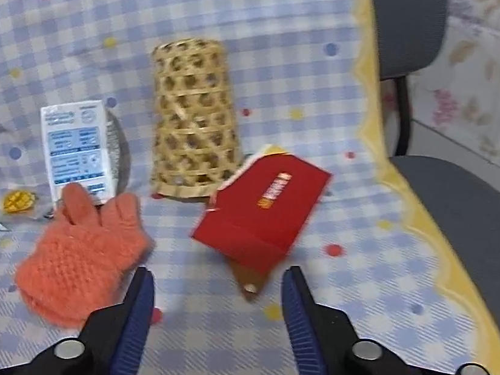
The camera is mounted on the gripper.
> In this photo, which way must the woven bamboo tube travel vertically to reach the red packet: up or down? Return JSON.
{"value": "down"}
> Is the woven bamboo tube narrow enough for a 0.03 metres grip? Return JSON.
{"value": false}
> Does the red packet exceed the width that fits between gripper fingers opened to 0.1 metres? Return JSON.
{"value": false}
